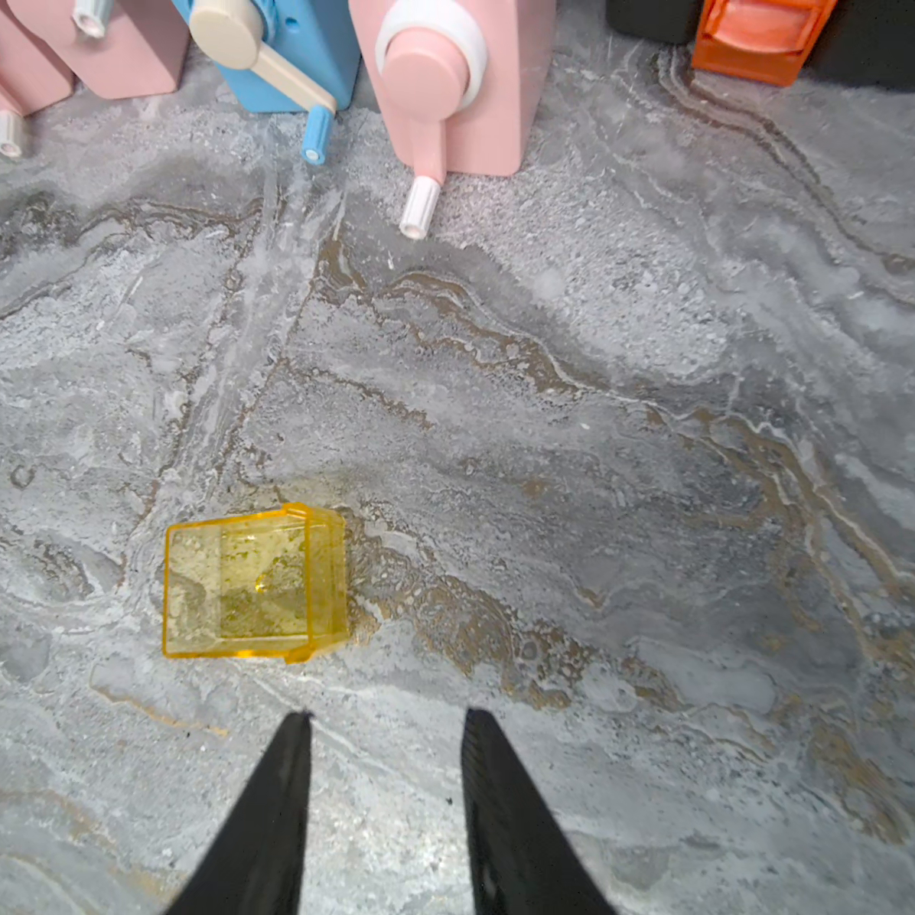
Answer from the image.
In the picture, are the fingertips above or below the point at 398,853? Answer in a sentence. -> In the picture, the fingertips are above the point at 398,853.
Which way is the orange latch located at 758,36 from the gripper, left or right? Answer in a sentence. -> In the photo, the orange latch located at 758,36 is found to the right of the gripper.
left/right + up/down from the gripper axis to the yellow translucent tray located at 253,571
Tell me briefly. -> You'd move 5.7cm left and 4.6cm down.
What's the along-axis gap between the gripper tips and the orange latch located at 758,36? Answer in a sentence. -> The axial distance from the jaws to the orange latch located at 758,36 is 14.6cm.
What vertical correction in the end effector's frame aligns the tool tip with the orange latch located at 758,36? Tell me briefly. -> You'd move 12.6cm up.
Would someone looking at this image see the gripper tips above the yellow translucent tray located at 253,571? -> No.
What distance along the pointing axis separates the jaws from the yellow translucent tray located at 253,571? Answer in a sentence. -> The approach-axis offset between the TCP and the yellow translucent tray located at 253,571 is 10.2cm.
